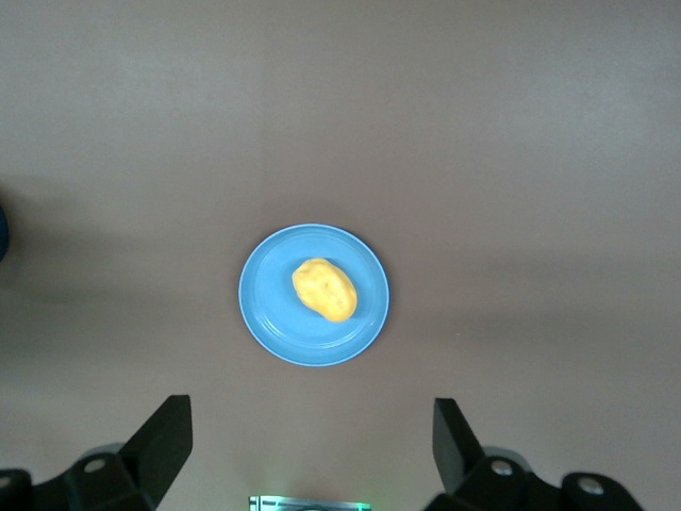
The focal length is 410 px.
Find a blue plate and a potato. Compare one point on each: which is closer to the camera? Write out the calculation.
Blue plate: at (289, 329), depth ≈ 57.2 cm
Potato: at (325, 287), depth ≈ 50.2 cm
Depths: 50.2 < 57.2
Answer: potato
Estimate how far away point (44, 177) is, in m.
0.541
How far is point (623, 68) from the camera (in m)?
0.486
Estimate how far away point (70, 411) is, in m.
0.624
